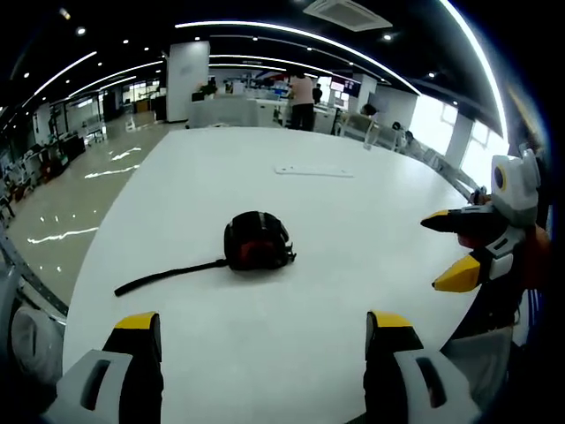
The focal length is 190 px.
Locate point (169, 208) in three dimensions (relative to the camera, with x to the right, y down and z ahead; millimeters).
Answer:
(-220, -36, 364)

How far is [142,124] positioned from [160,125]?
69.4 centimetres

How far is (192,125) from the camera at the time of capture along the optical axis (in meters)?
0.927

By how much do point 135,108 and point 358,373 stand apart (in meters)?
7.268

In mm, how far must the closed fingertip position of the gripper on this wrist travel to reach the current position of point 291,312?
137

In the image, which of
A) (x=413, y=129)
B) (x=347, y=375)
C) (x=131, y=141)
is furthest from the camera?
(x=413, y=129)

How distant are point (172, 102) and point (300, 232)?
5857 mm

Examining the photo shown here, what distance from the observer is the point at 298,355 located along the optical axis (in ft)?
0.620

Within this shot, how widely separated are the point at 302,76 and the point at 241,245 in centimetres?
333.0

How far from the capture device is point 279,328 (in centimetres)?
21.6

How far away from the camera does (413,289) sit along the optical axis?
0.274 m

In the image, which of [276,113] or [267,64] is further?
[267,64]

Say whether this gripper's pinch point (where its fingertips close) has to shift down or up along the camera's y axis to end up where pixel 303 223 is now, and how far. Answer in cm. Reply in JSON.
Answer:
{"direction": "up", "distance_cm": 6.1}

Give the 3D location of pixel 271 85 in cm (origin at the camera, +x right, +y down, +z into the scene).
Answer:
(0.5, -447.1, 480.5)

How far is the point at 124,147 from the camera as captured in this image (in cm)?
284.5

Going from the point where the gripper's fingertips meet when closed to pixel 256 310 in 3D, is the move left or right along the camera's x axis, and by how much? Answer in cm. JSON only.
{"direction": "left", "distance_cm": 2.3}

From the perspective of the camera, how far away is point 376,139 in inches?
128.60

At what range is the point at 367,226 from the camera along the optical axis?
1.322 ft

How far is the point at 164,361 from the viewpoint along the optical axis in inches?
6.06

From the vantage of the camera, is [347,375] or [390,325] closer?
[390,325]

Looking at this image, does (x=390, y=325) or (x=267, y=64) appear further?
(x=267, y=64)

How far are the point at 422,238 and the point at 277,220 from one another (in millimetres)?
449

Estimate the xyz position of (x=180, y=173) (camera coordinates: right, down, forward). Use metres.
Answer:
(-0.261, -0.146, 0.480)

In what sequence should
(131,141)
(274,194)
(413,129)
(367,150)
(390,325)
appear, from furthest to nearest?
1. (413,129)
2. (131,141)
3. (367,150)
4. (274,194)
5. (390,325)

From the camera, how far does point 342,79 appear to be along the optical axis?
2867mm

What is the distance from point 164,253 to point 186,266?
2.04 inches

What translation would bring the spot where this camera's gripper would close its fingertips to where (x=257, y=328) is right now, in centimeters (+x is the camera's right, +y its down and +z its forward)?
(-2.1, 7.4, 9.7)
